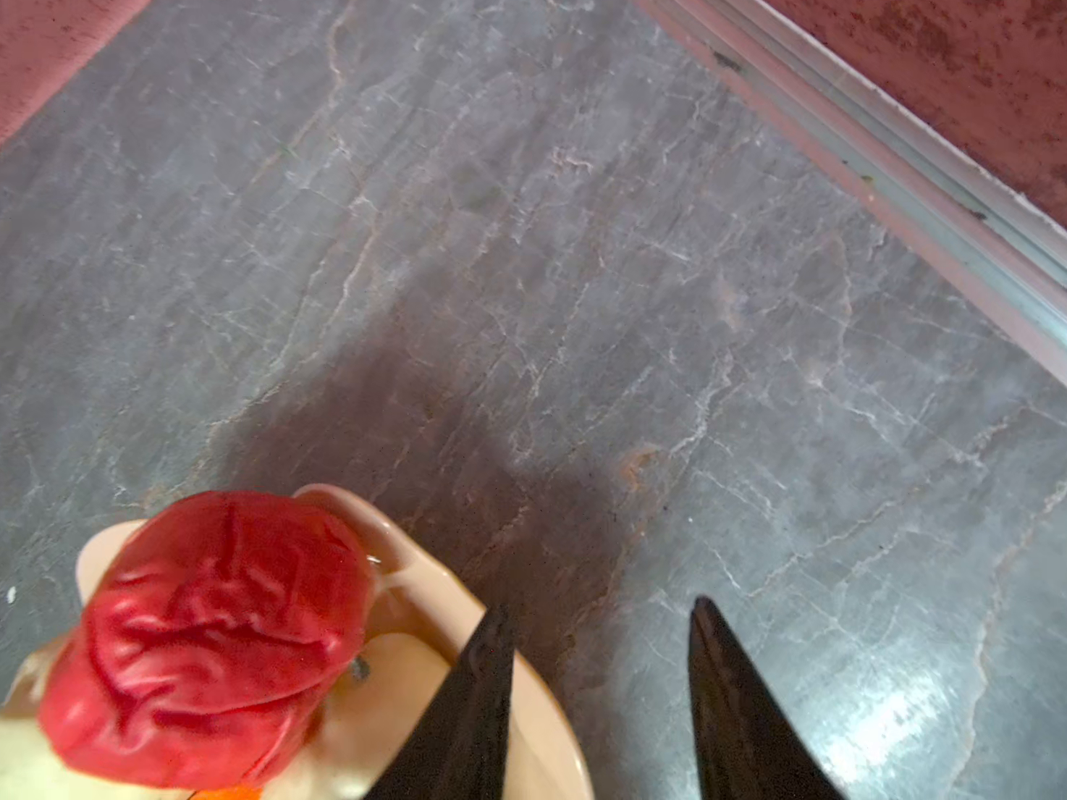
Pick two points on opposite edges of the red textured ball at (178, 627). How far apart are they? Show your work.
True size ≈ 5.7 cm
Endpoints: (101, 581), (315, 709)
Size in pixels = √((315 - 101)² + (709 - 581)²) = 249 px
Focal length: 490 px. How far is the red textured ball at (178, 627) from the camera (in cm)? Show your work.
Depth = focal length × true size / size in pixels = 490 × 5.7 / 249 = 11.2 cm
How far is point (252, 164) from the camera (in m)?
0.29
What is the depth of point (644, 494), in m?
0.20
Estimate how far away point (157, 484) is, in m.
0.26
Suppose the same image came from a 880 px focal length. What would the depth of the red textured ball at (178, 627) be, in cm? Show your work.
Depth = focal length × true size / size in pixels = 880 × 5.7 / 249 = 20.1 cm
